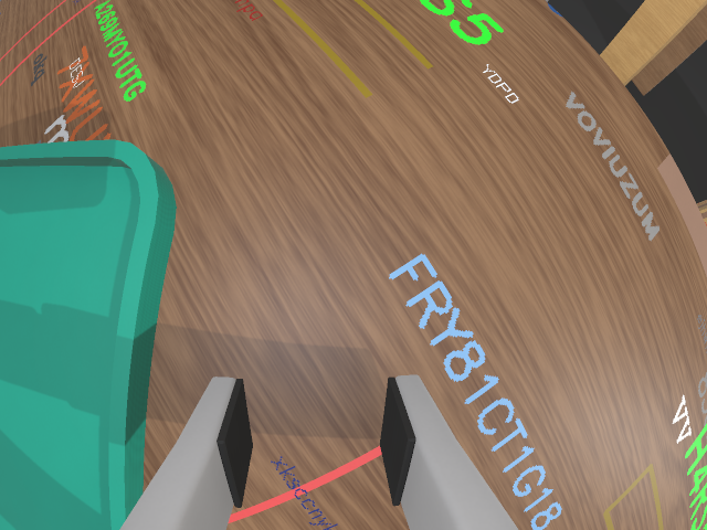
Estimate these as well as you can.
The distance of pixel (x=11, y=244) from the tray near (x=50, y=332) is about 4.7 cm.
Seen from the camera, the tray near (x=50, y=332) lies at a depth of 8.9 cm.
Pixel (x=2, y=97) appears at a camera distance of 10.8 cm.
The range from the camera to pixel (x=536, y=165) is 10.4 cm.
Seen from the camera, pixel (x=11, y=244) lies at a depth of 9.4 cm.
